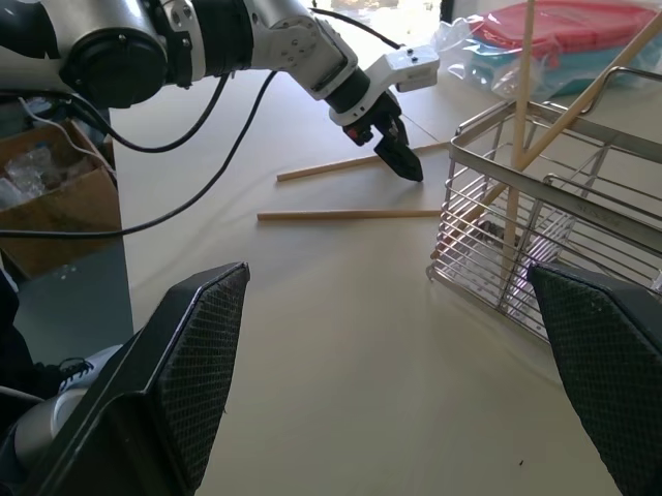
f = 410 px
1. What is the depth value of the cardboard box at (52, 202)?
approximately 52.0 in
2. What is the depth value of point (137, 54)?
approximately 10.0 in
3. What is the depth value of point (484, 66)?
approximately 22.5 in
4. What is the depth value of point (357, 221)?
approximately 16.5 in
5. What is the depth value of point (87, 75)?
approximately 9.9 in
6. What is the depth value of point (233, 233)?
approximately 16.4 in
